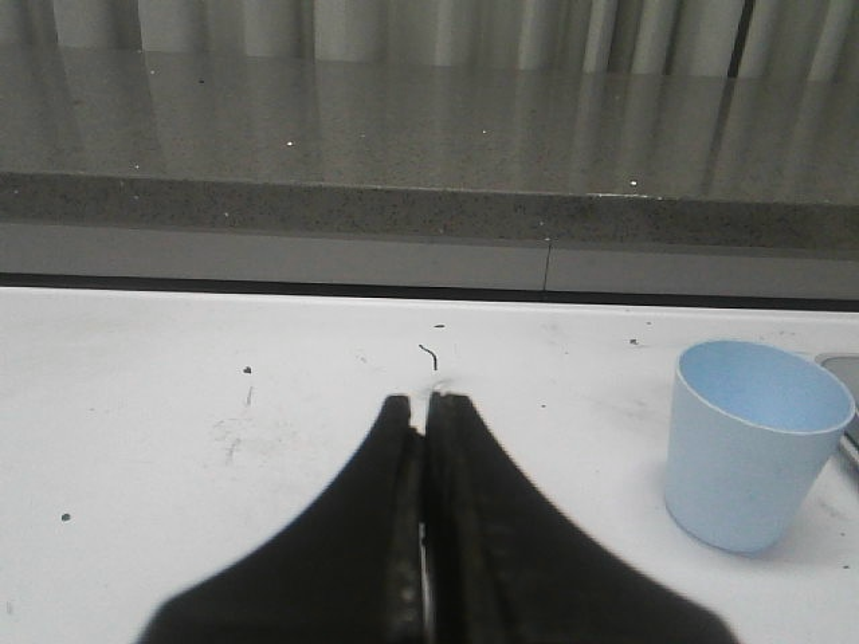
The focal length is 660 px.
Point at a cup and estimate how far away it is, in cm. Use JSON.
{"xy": [752, 444], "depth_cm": 28.7}
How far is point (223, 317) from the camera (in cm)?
50.4
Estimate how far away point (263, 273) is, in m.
0.54
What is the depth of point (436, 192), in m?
0.50
